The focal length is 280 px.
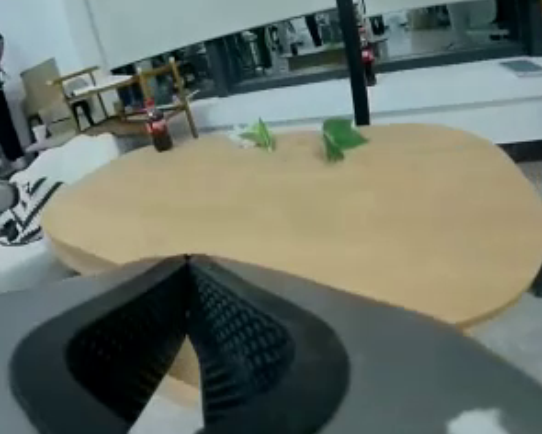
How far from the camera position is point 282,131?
1.28 metres

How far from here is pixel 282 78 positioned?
141.7 centimetres

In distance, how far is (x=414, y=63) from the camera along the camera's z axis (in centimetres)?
118.7

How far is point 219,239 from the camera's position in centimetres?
41.5

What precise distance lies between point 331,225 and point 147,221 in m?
0.31

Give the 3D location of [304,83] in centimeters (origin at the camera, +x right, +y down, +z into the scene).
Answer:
(20.2, -68.3, 138.8)

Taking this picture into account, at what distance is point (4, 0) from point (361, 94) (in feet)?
9.47

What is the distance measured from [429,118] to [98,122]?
175.5 centimetres

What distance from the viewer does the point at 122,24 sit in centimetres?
130.4

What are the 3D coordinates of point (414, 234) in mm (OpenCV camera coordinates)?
(177, 28, 359)

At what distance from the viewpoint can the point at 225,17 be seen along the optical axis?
1.16 metres

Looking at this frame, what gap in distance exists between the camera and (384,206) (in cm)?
41.1

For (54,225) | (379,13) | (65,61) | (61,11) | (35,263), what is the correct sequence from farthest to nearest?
(65,61), (61,11), (379,13), (35,263), (54,225)

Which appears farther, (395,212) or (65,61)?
(65,61)

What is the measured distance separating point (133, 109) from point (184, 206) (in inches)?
59.07

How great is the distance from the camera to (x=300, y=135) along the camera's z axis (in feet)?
2.19

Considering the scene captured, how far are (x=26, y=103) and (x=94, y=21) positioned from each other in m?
1.17

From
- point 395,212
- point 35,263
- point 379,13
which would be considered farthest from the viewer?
point 379,13

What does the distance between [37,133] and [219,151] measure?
148.4 cm

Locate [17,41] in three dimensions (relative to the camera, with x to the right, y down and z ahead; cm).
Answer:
(-213.3, -137.0, 140.0)

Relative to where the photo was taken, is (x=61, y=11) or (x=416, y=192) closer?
(x=416, y=192)

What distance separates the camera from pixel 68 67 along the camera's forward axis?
4.624 feet

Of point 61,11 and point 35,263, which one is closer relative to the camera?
point 35,263
